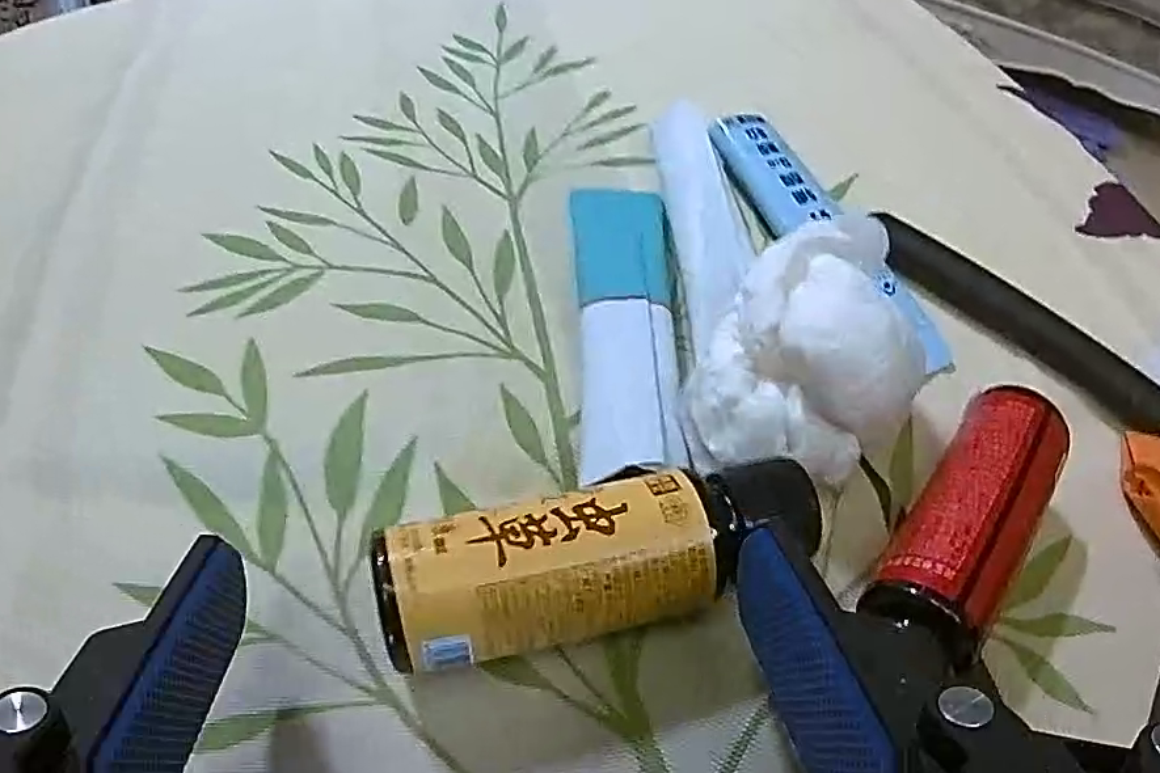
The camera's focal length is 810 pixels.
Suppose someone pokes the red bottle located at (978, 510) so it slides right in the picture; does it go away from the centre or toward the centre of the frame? away from the centre
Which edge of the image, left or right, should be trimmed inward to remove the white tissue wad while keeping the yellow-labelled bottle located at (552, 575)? right
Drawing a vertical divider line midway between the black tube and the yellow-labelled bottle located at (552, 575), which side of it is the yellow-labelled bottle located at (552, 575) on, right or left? left
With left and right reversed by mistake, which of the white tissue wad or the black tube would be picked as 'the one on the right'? the white tissue wad
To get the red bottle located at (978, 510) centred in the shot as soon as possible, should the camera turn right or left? right
